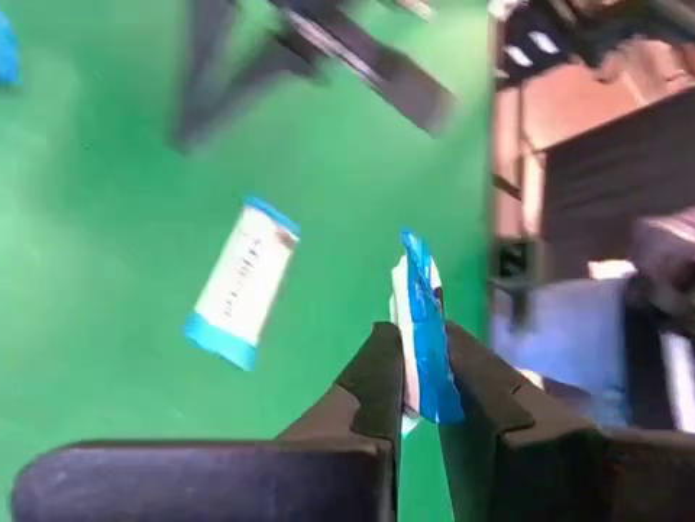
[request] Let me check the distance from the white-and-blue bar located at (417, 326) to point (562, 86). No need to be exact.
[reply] 3030 mm.
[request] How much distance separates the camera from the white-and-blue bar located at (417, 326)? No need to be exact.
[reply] 90 mm.
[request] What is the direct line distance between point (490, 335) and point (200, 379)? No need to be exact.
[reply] 267 mm.
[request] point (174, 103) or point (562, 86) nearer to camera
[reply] Point (174, 103).
